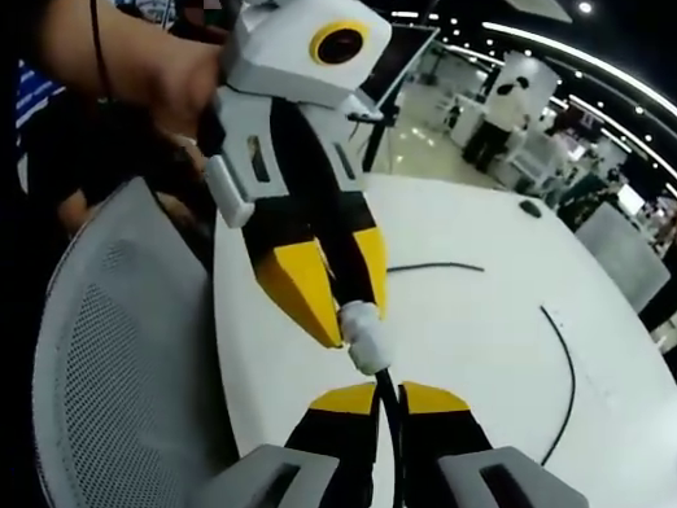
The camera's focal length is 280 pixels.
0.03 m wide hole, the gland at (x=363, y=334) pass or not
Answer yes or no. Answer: yes
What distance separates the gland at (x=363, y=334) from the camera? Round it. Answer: Looks like 11 cm.
